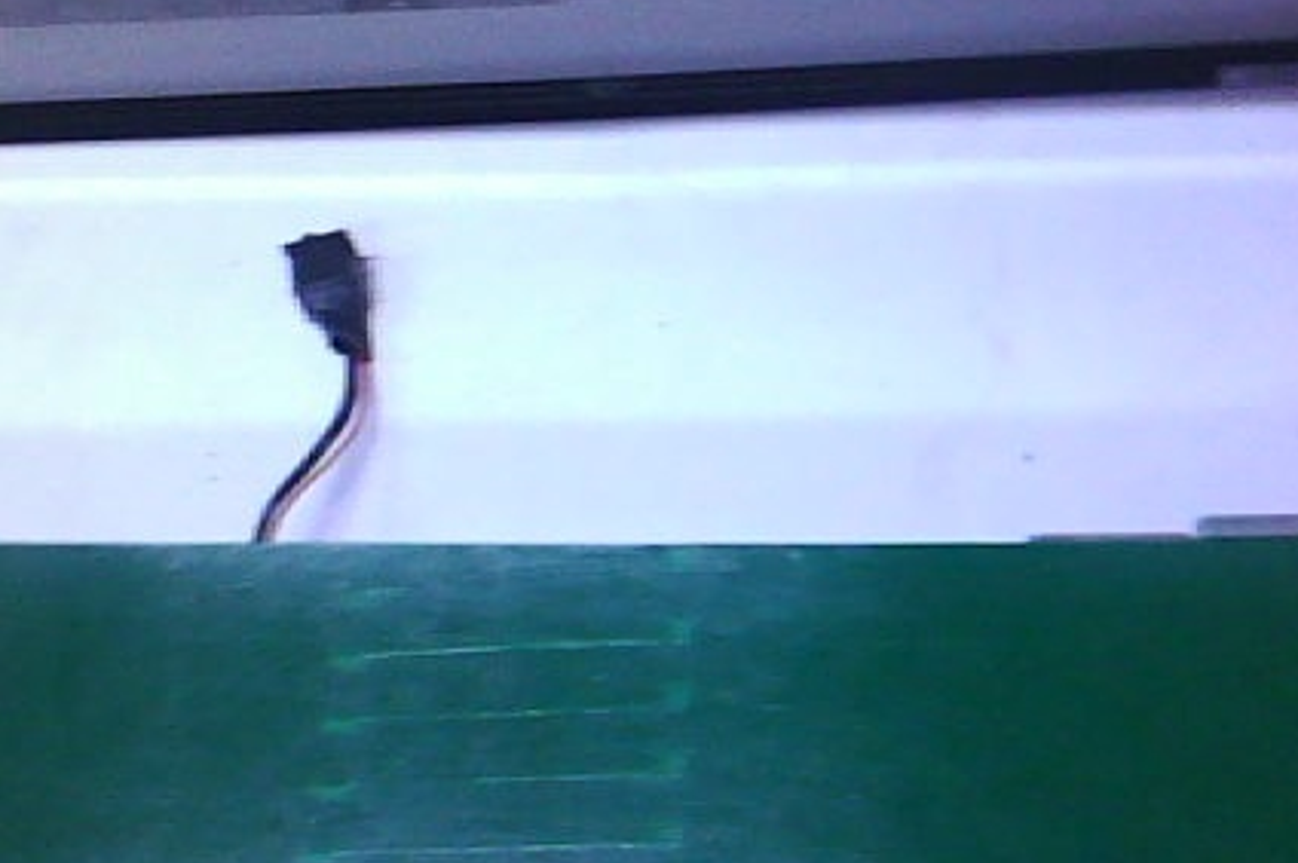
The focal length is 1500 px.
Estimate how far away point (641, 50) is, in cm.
44.5
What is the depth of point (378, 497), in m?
0.42
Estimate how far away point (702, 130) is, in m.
0.46
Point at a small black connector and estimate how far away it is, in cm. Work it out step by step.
Pixel: (332, 276)
Endpoints: (321, 235), (345, 355)
Span in pixels = sqrt((345 - 321)^2 + (355 - 235)^2) = 122 px
True span: about 3.7 cm
Depth = focal length * true span / span in pixels = 1500 * 3.7 / 122 = 45.5 cm
